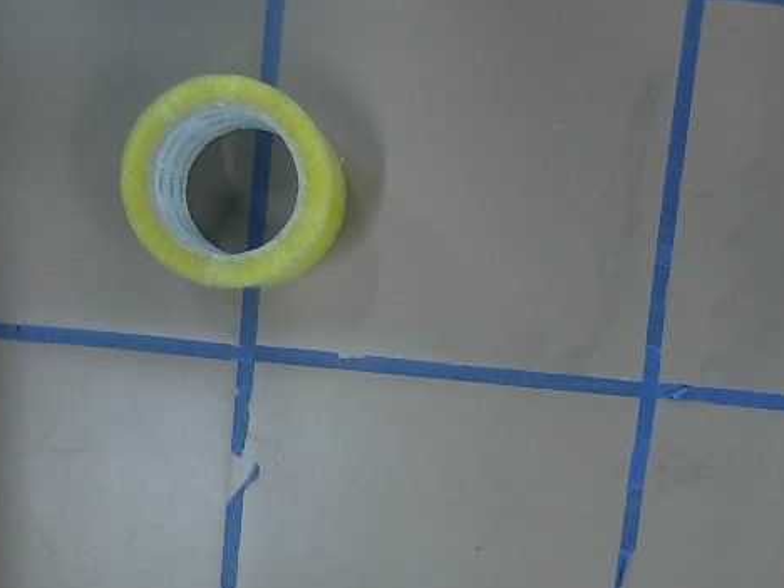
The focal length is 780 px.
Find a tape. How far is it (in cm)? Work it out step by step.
Location: (205, 108)
Edges: (233, 76), (233, 287)
Size in pixels = 287 - 76 = 211 px
True size ≈ 11.1 cm
Distance from the camera = focal length · true size / size in pixels = 780 · 11.1 / 211 = 41.0 cm
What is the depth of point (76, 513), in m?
0.48
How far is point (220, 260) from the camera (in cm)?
41.9
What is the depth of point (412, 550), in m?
0.48
